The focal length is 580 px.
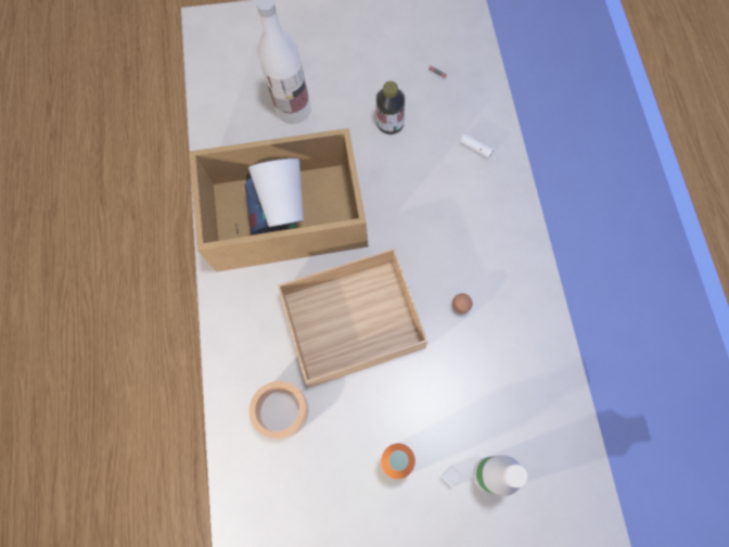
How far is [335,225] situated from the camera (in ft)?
3.428

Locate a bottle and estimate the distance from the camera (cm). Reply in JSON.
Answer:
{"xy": [499, 474], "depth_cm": 83.7}

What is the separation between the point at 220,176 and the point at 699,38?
1968 millimetres

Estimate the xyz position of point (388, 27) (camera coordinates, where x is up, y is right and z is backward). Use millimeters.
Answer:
(564, 56, -1328)

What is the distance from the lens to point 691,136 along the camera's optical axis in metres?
1.996

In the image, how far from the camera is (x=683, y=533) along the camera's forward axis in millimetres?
770

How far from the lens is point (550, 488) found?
39.29 inches

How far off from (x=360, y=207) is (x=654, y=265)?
1.682 feet

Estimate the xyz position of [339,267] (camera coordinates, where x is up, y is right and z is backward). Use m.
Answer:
(0.011, -0.047, -1.079)

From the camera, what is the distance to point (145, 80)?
2148mm

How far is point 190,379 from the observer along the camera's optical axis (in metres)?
1.797

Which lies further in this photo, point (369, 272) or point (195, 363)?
point (195, 363)

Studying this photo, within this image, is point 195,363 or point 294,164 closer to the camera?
point 294,164

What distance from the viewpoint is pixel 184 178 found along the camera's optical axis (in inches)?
79.37

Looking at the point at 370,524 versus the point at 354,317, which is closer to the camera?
the point at 370,524

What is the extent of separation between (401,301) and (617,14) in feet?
1.979

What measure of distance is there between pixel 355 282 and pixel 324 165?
0.853ft

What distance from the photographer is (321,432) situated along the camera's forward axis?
3.437ft

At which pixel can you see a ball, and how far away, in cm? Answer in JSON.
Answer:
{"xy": [462, 303], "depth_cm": 107.2}
